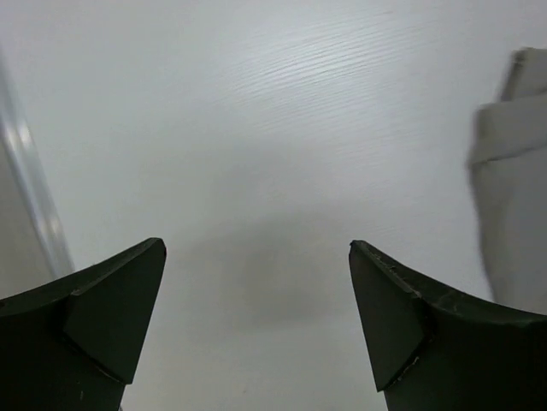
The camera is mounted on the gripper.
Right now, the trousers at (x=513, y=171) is thirty-one centimetres from the gripper tips.
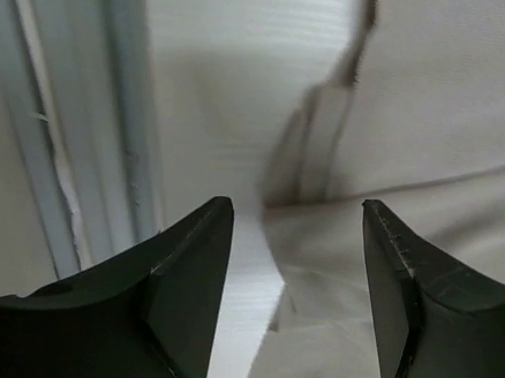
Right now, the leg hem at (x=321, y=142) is three centimetres from the gripper tips.
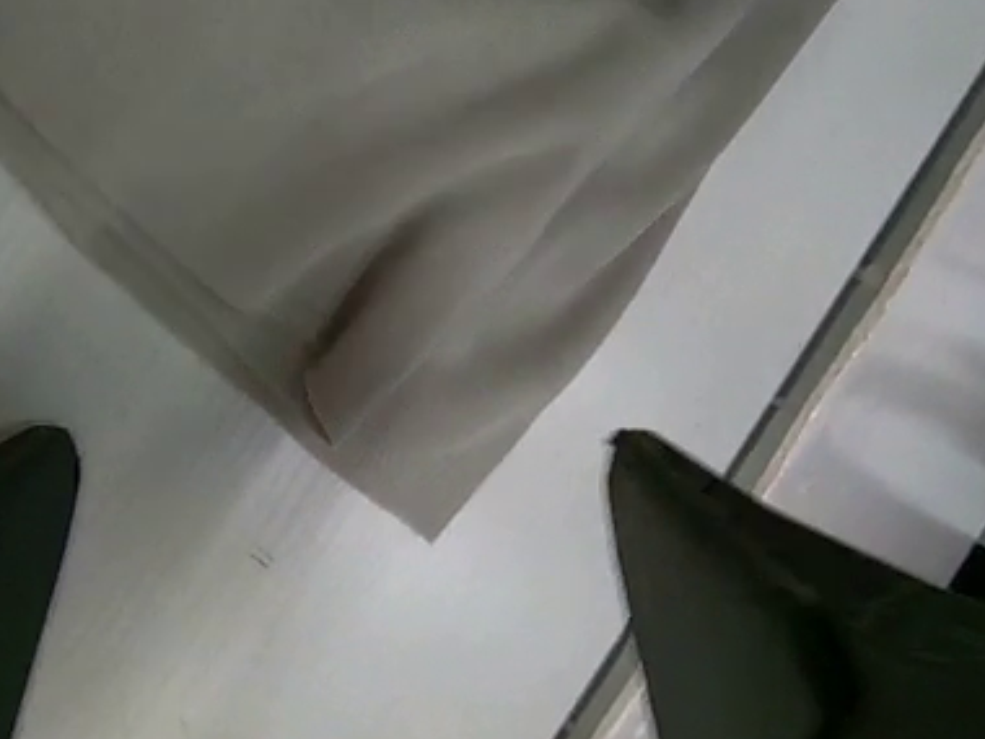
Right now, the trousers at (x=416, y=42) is seven centimetres from the gripper tips.
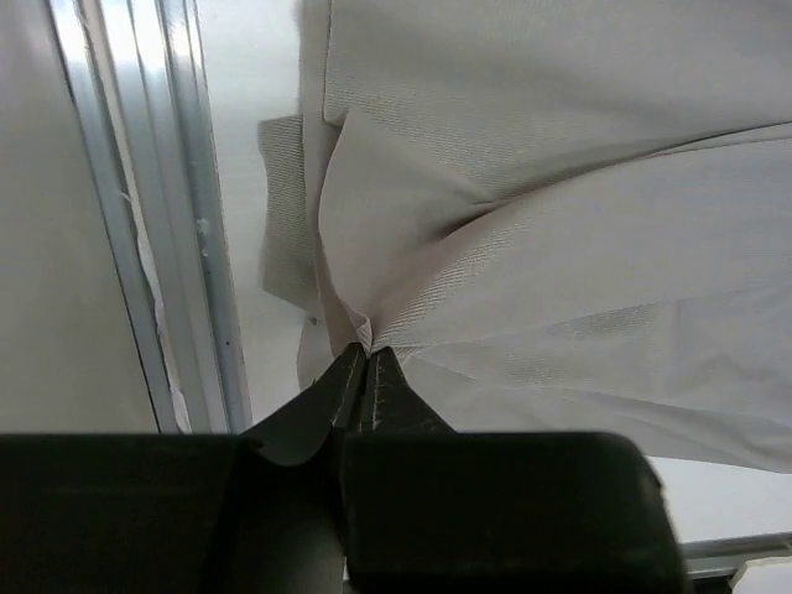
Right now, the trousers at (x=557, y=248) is ten centimetres from the gripper tips.
